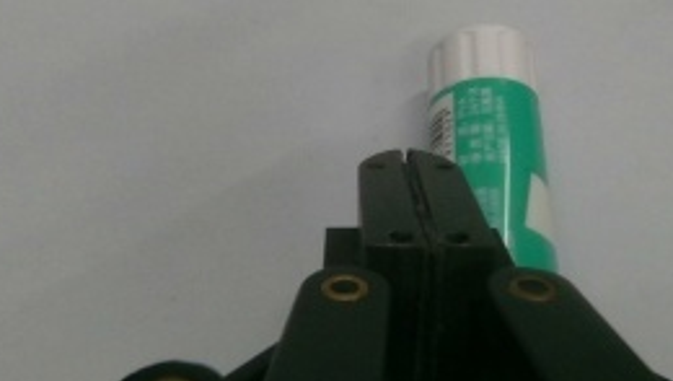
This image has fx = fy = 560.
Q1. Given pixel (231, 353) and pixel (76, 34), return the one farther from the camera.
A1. pixel (76, 34)

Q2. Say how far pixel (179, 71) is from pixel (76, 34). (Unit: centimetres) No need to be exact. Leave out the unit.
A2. 3

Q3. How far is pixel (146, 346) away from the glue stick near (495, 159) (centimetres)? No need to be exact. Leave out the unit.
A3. 8

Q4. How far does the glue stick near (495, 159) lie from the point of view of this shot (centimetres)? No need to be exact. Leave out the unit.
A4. 10

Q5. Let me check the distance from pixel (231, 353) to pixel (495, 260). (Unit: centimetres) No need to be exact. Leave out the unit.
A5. 7

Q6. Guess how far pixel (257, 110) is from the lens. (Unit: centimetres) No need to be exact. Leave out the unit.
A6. 14

